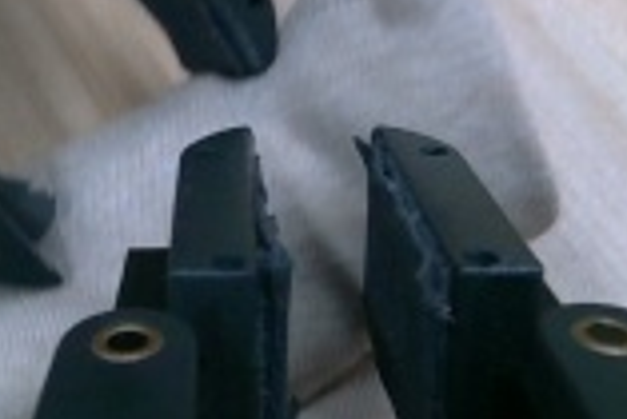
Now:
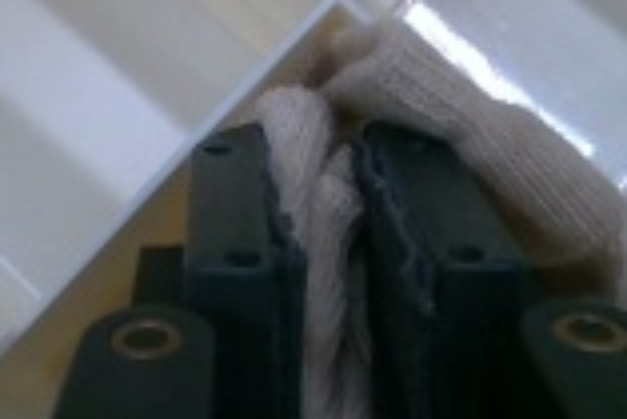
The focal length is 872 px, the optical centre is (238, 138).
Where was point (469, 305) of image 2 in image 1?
on the gripper
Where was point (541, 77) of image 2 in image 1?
out of view
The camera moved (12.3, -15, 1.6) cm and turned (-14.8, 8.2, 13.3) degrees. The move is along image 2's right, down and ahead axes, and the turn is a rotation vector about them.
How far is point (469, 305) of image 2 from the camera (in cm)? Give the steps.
Match in image 1: it moves with the camera, so can't triangulate
Estimated depth ≈ 7.3 cm
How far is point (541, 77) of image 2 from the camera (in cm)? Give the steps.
Match in image 1: out of view, so can't triangulate
Estimated depth ≈ 14.7 cm
